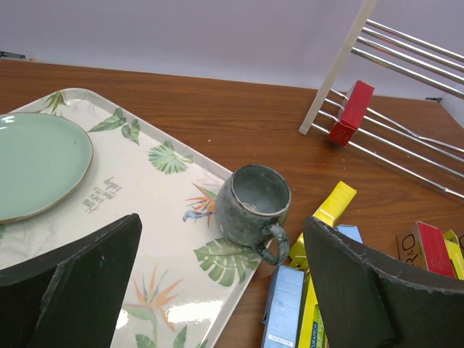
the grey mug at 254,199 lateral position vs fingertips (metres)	right: 0.035
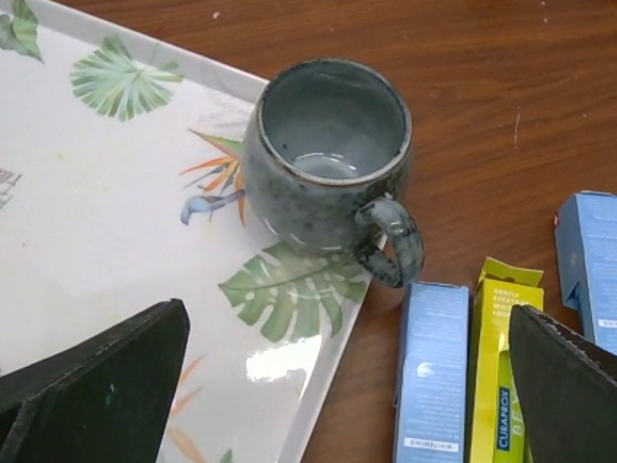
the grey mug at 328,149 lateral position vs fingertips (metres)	left: 0.022
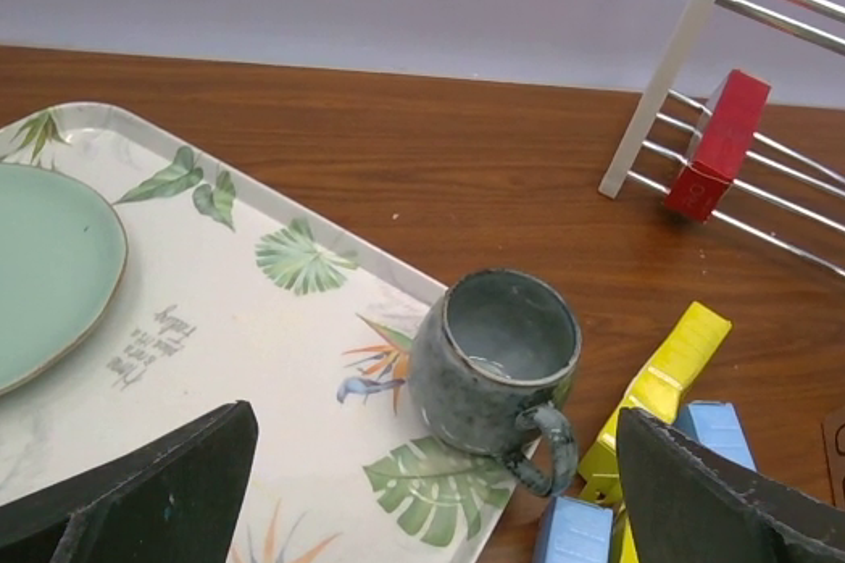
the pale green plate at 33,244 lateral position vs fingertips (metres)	left: 0.272
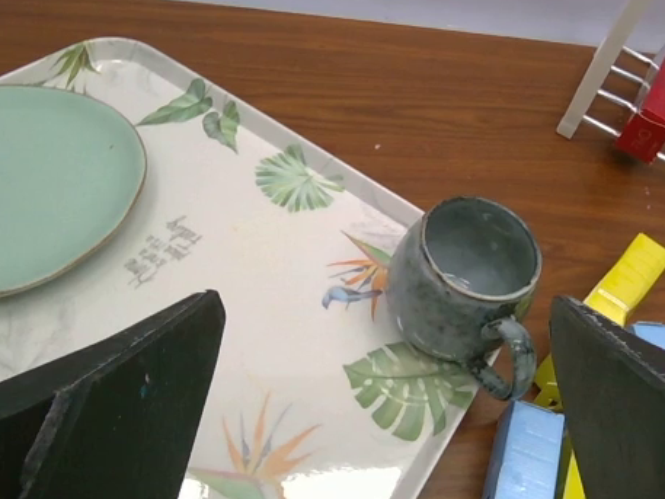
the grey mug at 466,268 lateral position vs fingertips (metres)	right: 0.047
